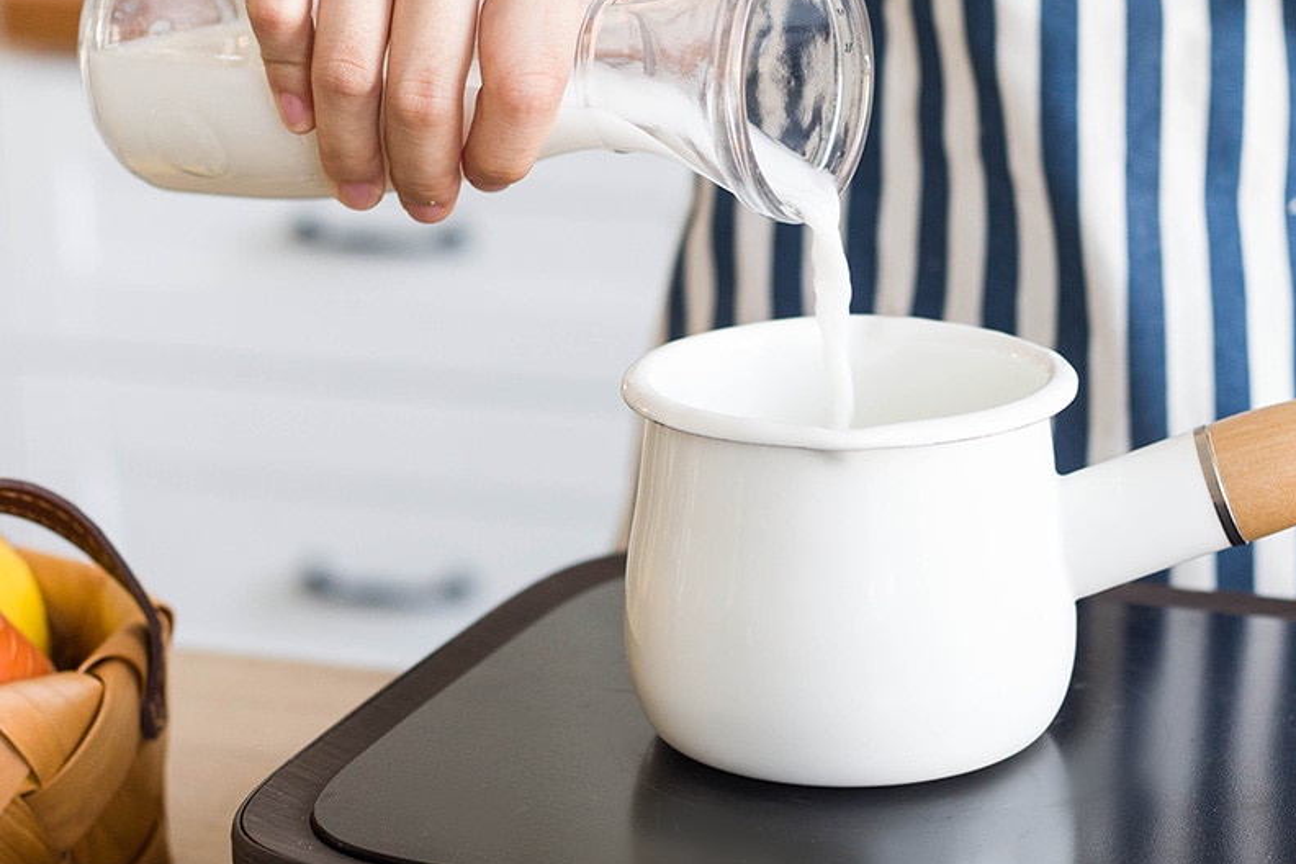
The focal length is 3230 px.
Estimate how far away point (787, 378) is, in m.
0.86
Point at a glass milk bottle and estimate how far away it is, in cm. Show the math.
Pixel: (624, 84)
Edges: (81, 58), (866, 77)
Size in the image = √((866 - 81)² + (77 - 58)²) = 785 px
Real size ≈ 20.7 cm
Depth = focal length × real size / size in the image = 3230 × 20.7 / 785 = 85.2 cm
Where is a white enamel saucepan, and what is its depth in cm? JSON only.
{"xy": [945, 532], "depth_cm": 76.1}
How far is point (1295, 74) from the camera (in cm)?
104.8
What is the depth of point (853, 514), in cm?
75.5
